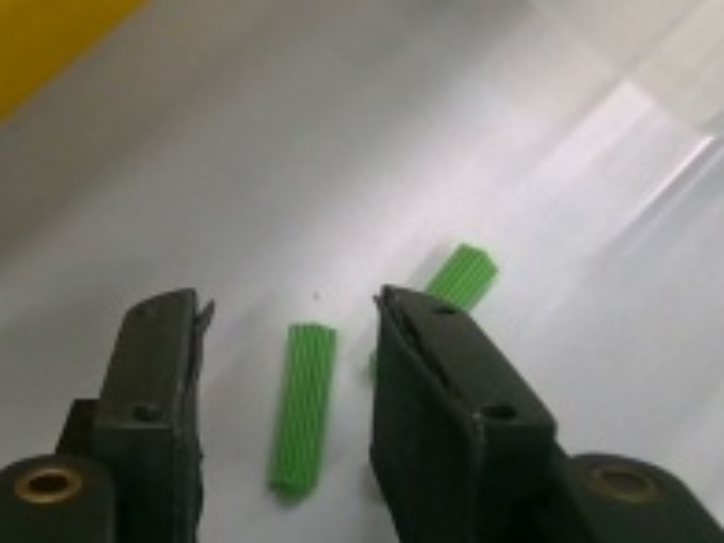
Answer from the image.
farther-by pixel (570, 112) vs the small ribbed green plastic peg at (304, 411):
2.6 cm
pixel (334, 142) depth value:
13.5 cm
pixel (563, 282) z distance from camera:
13.2 cm
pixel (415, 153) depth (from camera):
13.6 cm
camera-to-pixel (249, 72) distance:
13.7 cm
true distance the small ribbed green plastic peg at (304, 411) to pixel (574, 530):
5.3 cm
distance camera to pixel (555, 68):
14.5 cm
